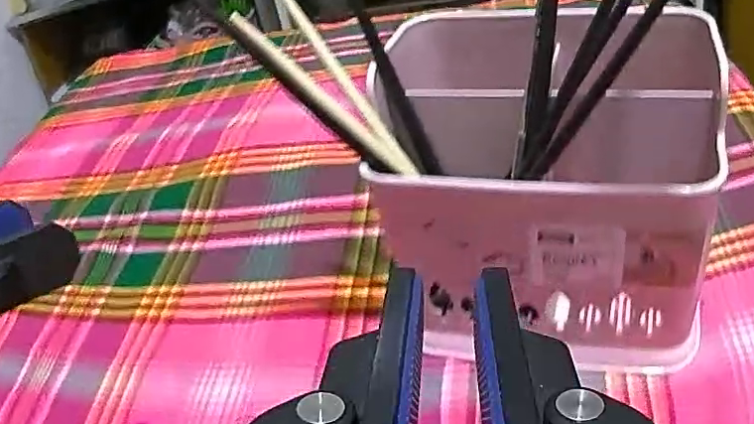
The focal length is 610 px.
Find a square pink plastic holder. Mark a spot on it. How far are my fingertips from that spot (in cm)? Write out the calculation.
Where the fingertips would meet: at (445, 304), depth ≈ 12.9 cm
Square pink plastic holder: at (603, 245), depth ≈ 23.1 cm
Forward = object depth - fingertip depth = 23.1 - 12.9 = 10.2 cm
Right of the fingertips ≈ 6.2 cm
Down from the fingertips ≈ 0.7 cm
Straight-line distance = √(forward² + right² + down²) = √(10.2² + 6.2² + 0.7²) = 12.0 cm
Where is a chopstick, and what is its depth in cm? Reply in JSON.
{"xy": [399, 101], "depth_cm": 27.1}
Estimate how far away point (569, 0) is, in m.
0.666
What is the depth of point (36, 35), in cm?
135.9
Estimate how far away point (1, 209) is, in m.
0.170
